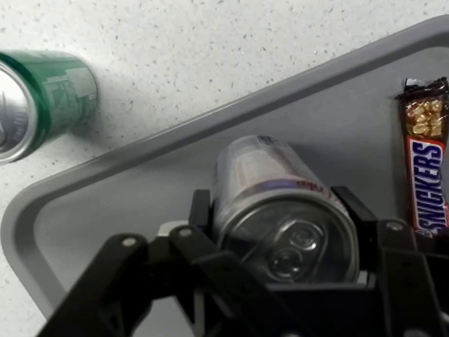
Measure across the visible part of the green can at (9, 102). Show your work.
Physical size ≈ 5.4 cm
Edges: (9, 50), (9, 162)
Apparent size = 162 - 50 = 112 px
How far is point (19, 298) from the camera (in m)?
0.322
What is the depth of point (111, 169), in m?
0.271
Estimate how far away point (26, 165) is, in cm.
28.3
